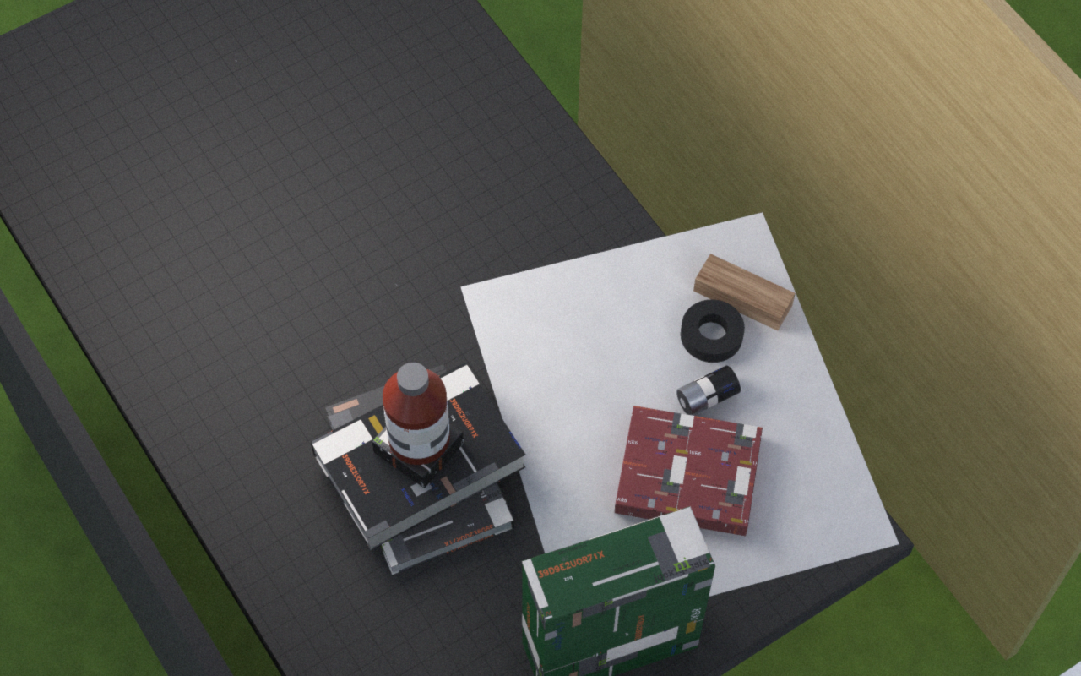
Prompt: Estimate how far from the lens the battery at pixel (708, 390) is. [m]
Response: 2.08

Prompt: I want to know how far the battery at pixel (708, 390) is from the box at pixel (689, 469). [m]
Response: 0.09

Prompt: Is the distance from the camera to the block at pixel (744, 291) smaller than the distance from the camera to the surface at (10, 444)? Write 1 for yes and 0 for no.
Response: 1

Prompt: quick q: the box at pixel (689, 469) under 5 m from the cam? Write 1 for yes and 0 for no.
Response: 1

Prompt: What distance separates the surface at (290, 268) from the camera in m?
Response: 2.19

